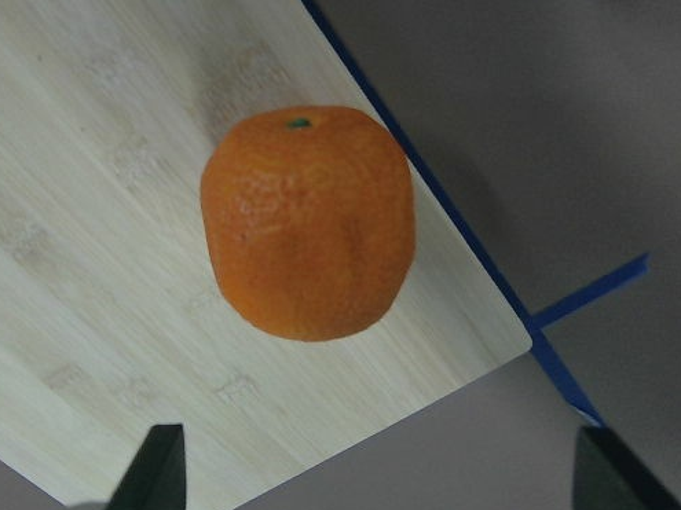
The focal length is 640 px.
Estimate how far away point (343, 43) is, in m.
0.23
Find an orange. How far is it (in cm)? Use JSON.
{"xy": [311, 224], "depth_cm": 18.5}
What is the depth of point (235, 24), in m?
0.22
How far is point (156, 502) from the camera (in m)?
0.12
